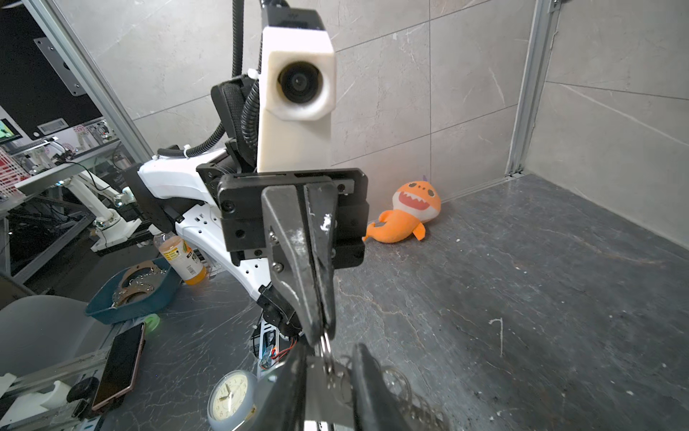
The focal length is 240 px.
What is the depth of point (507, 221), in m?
0.612
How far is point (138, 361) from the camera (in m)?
0.540
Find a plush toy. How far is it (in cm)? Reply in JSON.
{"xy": [415, 199], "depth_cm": 63.4}
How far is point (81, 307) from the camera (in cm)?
87.2
